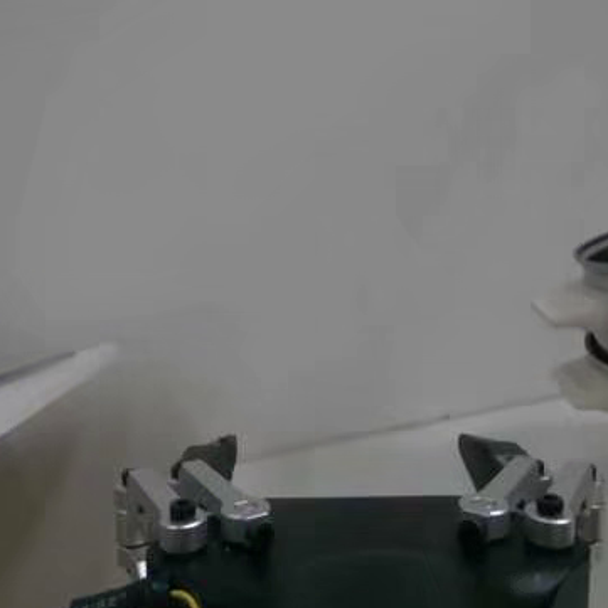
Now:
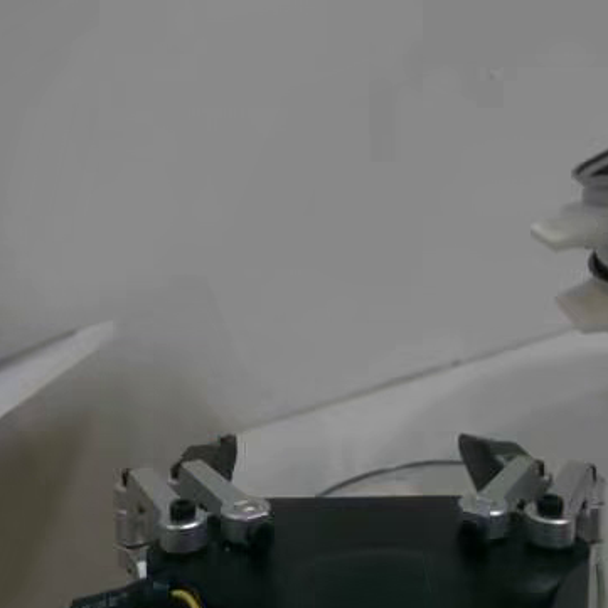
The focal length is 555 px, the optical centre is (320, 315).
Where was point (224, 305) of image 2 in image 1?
[225, 340]
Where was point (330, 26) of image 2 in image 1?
[355, 84]
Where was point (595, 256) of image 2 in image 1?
[592, 335]
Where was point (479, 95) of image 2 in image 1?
[490, 163]
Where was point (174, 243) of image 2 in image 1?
[182, 274]
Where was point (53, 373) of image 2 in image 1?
[52, 394]
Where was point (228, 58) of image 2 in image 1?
[253, 104]
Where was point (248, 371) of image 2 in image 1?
[241, 407]
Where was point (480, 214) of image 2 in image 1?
[483, 276]
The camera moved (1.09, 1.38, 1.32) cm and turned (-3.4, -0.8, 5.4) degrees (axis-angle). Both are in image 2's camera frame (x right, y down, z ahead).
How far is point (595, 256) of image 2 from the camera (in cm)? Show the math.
In image 1: (592, 335)
Lens distortion: small
Corrected for the turn = (592, 335) rotated by (3.4, 0.8, -5.4) degrees = (601, 276)
Parallax in y = 276 − 256 = 20 px
Pixels from centre = 276 − 315 = -39 px
Depth = (focal length × move down − pixels from centre × move ahead) ÷ parallax = (555 × 1.38 − (-39) × 1.32) ÷ 20 = (765.9 − (-51.48)) ÷ 20 = 817.38 ÷ 20 = 40.9 cm
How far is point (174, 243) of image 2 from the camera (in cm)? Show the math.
In image 1: (182, 274)
Lens distortion: small
Corrected for the turn = (182, 274) rotated by (3.4, 0.8, -5.4) degrees = (185, 254)
Parallax in x = 185 − 174 = 11 px
Pixels from centre = 185 − 320 = -135 px
Depth = (focal length × move right − pixels from centre × move ahead) ÷ parallax = (555 × 1.09 − (-135) × 1.32) ÷ 11 = (604.95 − (-178.2)) ÷ 11 = 783.15 ÷ 11 = 71.2 cm
